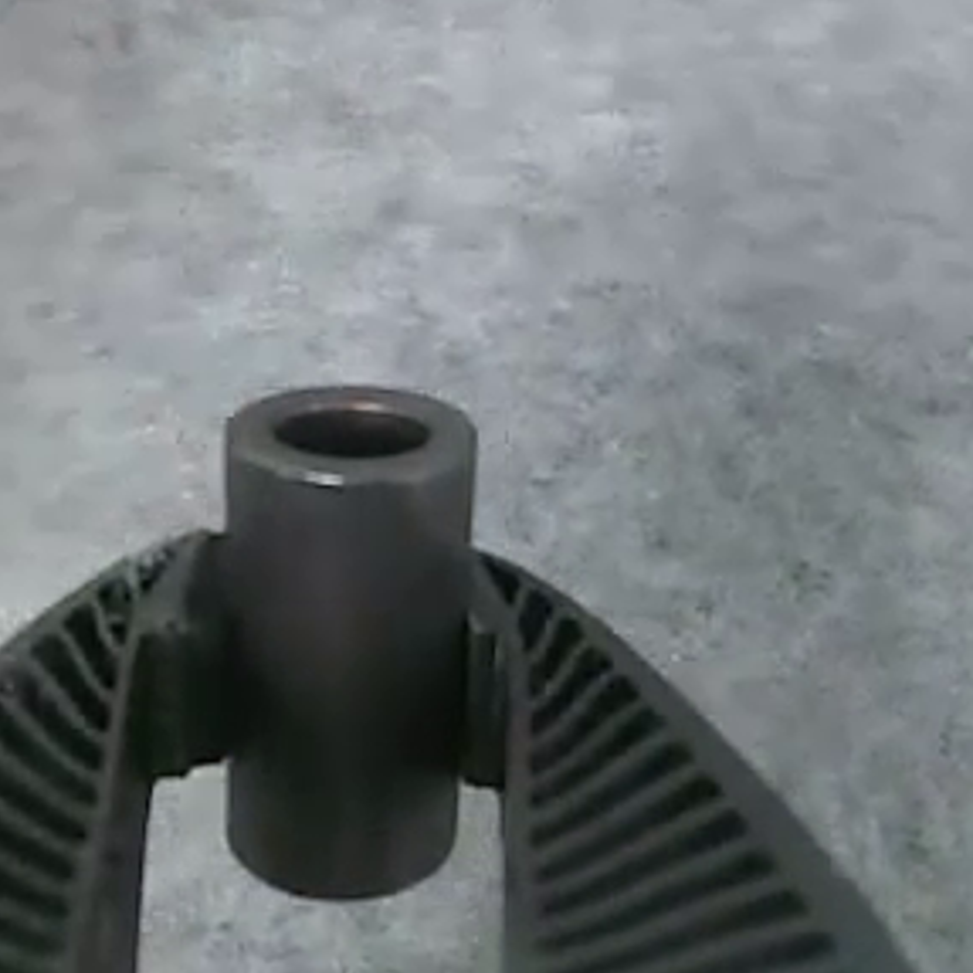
The depth of the sleeve at (x=347, y=544) is 11.6 cm.
The span of the sleeve at (x=347, y=544) along its longest direction is 4.2 cm.
For the sleeve at (x=347, y=544), the width is 1.8 cm.
